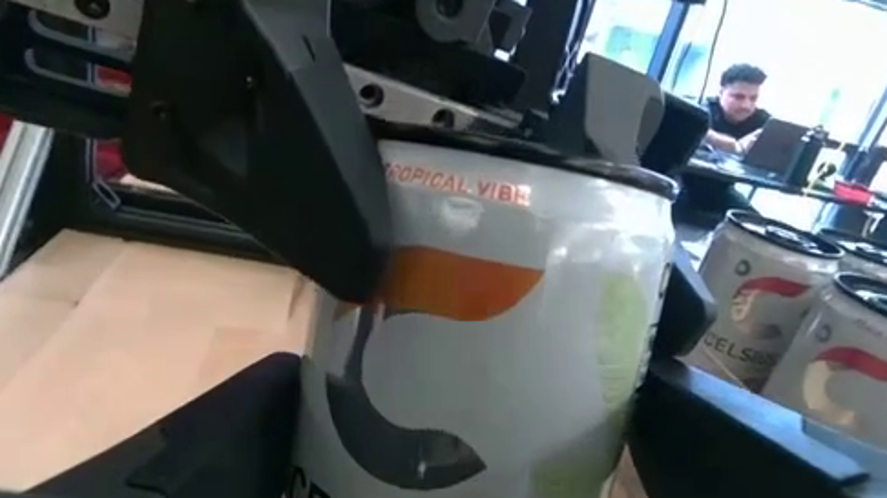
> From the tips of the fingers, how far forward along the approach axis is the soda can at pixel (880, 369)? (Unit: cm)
About 8.4 centimetres.
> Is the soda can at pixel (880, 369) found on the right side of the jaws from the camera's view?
Yes.
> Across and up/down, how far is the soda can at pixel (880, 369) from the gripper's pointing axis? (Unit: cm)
Right 15.2 centimetres / down 4.8 centimetres.
